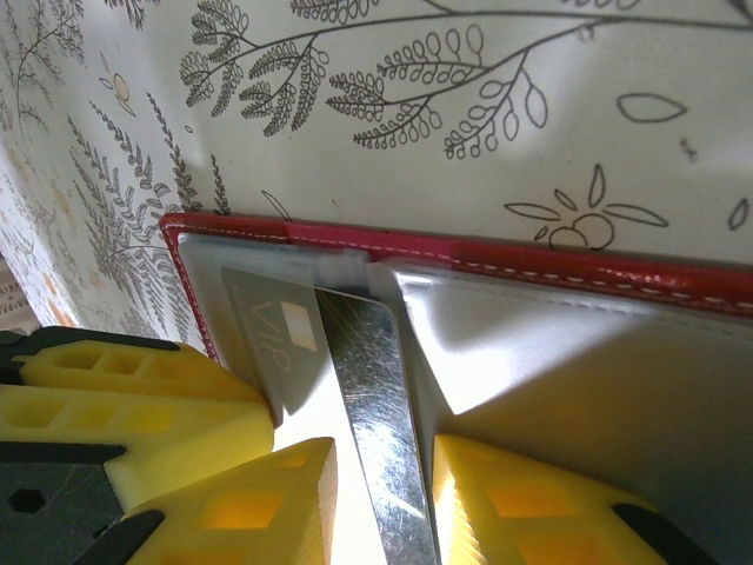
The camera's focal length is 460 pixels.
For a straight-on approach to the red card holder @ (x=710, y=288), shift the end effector 0.04 metres right and 0.05 metres up.
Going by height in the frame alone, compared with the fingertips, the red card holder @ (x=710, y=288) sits higher.
